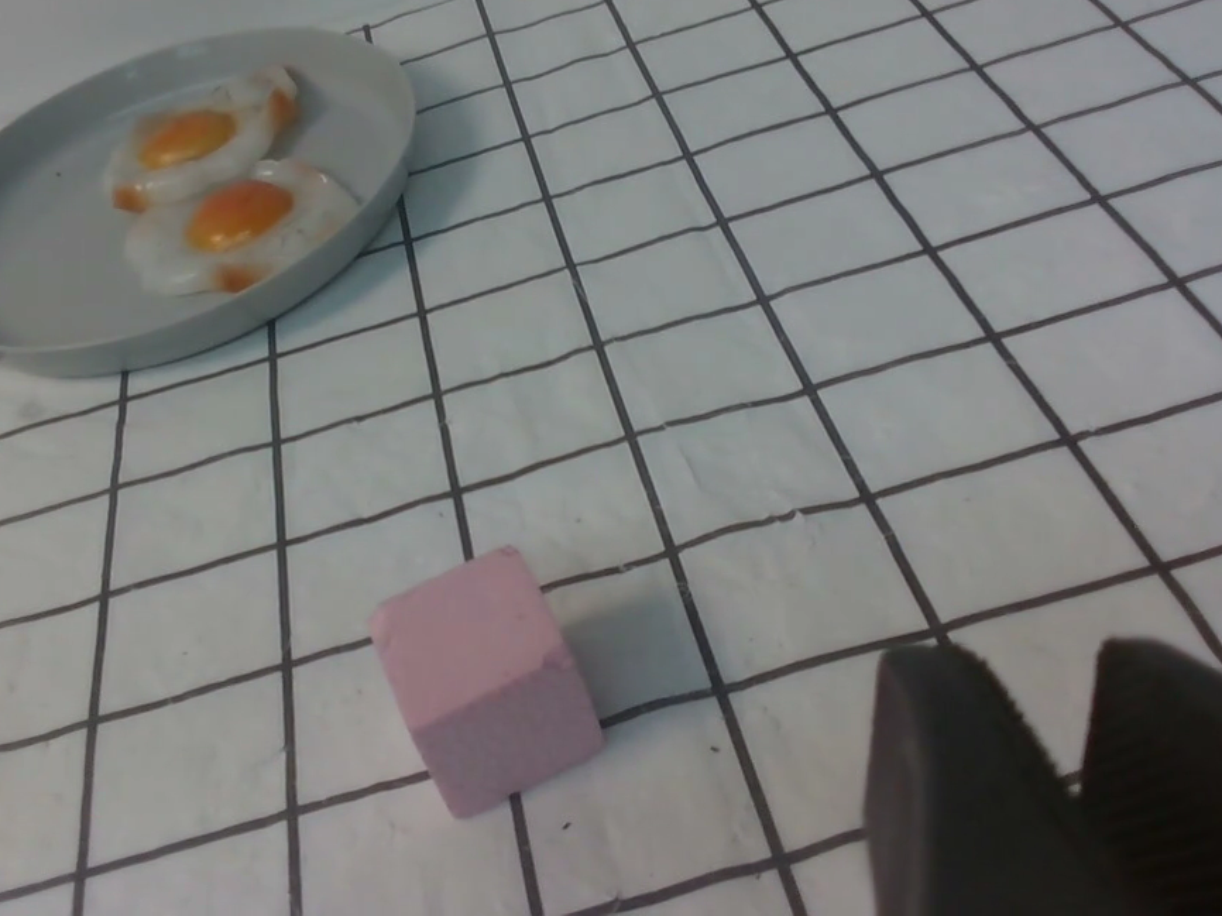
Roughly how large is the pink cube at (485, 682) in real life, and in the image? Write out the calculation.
Physical span: about 4.7 cm
Opposite edges: (435, 577), (533, 783)
Span in the image = sqrt((533 - 435)^2 + (783 - 577)^2) = 228 px
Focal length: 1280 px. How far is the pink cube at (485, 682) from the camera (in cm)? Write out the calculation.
Depth = focal length * physical span / span in the image = 1280 * 4.7 / 228 = 26.4 cm
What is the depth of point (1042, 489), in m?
0.290
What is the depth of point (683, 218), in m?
0.390
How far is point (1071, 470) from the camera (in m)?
0.292
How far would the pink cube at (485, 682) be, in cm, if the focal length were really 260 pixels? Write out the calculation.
Depth = focal length * physical span / span in the image = 260 * 4.7 / 228 = 5.4 cm
